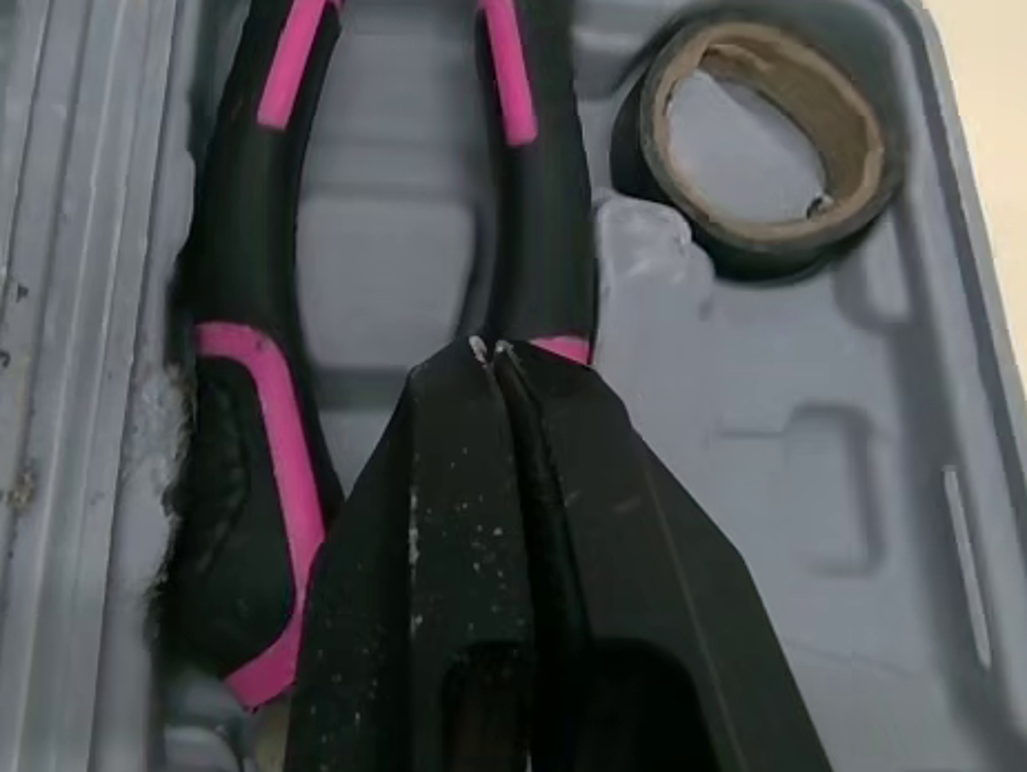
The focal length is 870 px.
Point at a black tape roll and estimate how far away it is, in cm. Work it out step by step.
Pixel: (861, 150)
Edges: (652, 64), (860, 238)
Size in the image = √((860 - 652)² + (238 - 64)²) = 271 px
Real size ≈ 4.0 cm
Distance from the camera = focal length · real size / size in the image = 870 · 4.0 / 271 = 12.8 cm
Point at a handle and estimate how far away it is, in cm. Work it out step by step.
Pixel: (545, 261)
Edges: (496, 167), (585, 164)
Size in the image = √((585 - 496)² + (167 - 164)²) = 89 px
Real size ≈ 1.2 cm
Distance from the camera = focal length · real size / size in the image = 870 · 1.2 / 89 = 11.7 cm
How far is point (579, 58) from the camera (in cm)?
13.5
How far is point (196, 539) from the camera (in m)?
0.098
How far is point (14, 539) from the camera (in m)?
0.093
